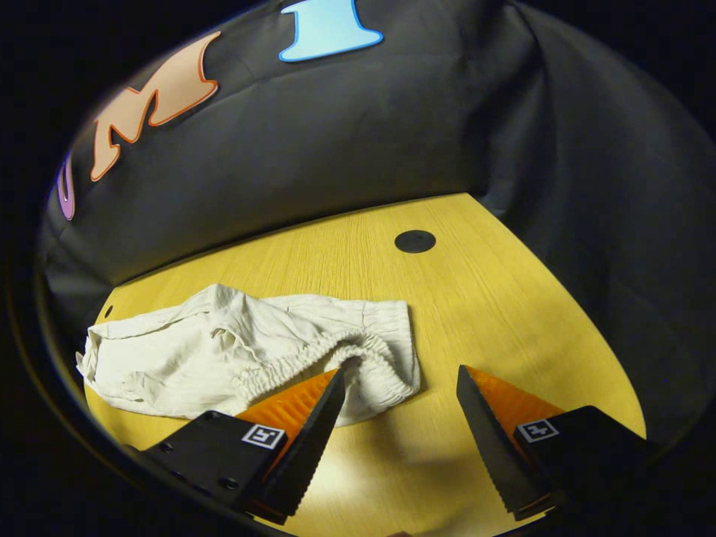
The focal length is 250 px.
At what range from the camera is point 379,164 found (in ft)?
0.99

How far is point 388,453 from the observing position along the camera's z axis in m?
0.12

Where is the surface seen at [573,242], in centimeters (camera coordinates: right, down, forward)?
(43.1, -6.5, 33.4)

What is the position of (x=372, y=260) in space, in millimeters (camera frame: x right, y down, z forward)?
(17, -10, 278)

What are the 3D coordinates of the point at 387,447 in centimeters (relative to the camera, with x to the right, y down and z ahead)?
(1.3, 13.9, 11.9)

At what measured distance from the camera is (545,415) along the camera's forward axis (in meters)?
0.06

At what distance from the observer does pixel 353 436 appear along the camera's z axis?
0.13 m

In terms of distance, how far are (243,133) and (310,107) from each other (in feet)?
0.32

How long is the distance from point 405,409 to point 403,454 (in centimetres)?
4.1

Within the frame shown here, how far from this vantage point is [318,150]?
0.917 feet

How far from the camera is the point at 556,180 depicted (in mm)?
294

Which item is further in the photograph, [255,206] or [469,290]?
[255,206]

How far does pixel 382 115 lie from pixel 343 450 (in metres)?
0.39

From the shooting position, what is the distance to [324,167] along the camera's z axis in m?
0.30

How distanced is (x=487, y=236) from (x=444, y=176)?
131 millimetres

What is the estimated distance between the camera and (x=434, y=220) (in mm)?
316

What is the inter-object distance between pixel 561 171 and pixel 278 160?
18.48 inches

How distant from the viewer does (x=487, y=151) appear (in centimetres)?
29.7

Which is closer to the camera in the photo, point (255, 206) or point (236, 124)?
point (236, 124)

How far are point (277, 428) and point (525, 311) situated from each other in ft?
0.71

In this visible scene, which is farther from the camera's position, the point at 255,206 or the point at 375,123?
the point at 255,206
